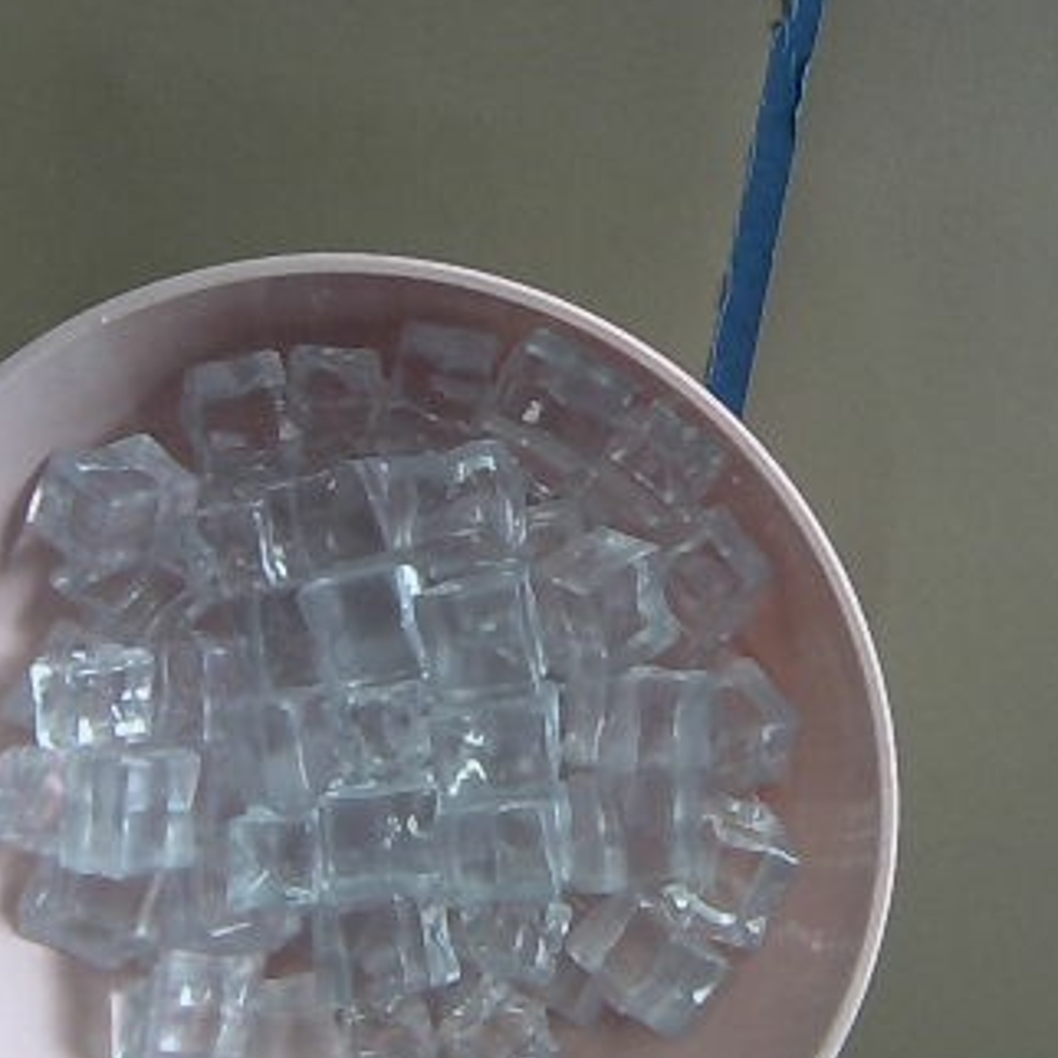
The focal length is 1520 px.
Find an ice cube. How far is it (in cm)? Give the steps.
Pixel: (645, 961)
Endpoints: (589, 910), (701, 1011)
Apparent size = √((701 - 589)² + (1011 - 910)²) = 151 px
Actual size ≈ 3.3 cm
Depth = focal length × actual size / apparent size = 1520 × 3.3 / 151 = 33.2 cm
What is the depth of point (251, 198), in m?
0.37
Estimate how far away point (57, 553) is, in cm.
32.2
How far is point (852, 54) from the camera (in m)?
0.36
